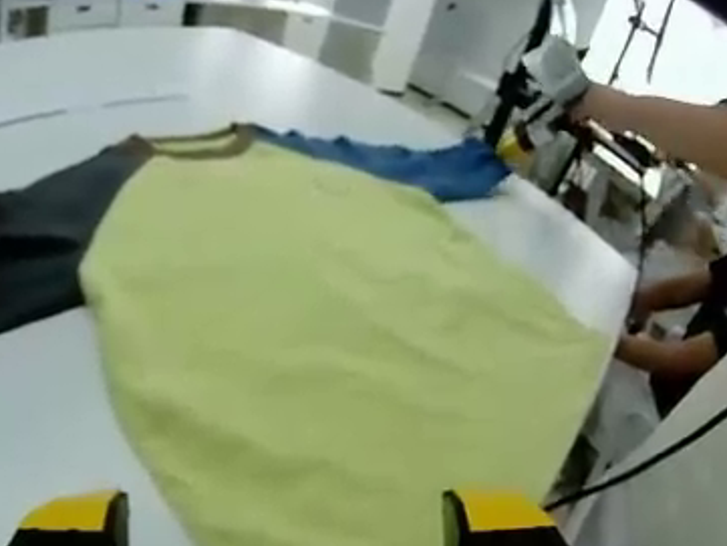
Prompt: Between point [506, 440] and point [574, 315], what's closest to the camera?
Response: That's point [506, 440].

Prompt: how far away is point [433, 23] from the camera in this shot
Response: Its depth is about 174.4 inches.

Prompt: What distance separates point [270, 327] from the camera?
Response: It's 9.2 inches away.

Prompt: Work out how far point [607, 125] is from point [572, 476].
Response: Roughly 27.9 inches.

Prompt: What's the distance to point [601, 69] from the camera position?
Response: Looks like 141.0 inches.

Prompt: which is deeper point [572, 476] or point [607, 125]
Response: Farther: point [572, 476]

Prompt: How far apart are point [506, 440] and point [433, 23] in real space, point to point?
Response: It comes to 207.0 inches.

